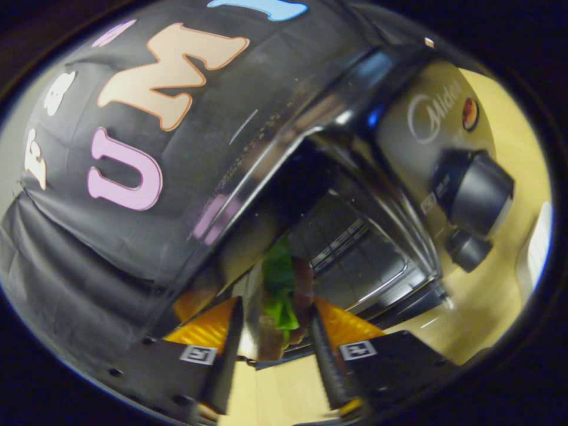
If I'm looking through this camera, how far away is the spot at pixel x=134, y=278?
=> 587 mm
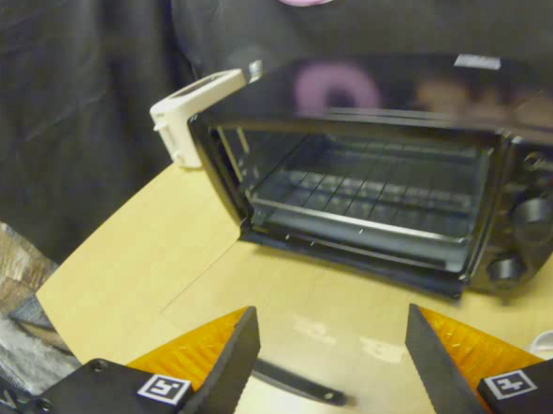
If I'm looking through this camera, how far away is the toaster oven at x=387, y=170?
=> 379 mm
